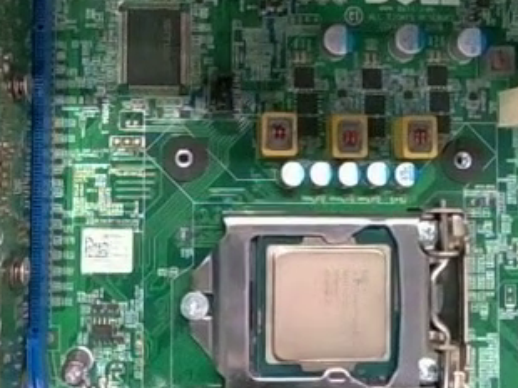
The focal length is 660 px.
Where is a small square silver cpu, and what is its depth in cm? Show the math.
Location: (326, 290)
Endpoints: (268, 306), (391, 306)
Span in the image = 391 − 268 = 123 px
Actual span ≈ 3.2 cm
Depth = focal length × actual span ÷ span in the image = 660 × 3.2 ÷ 123 = 17.2 cm
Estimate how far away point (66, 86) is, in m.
0.17
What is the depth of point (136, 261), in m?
0.17
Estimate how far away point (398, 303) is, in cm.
17.2
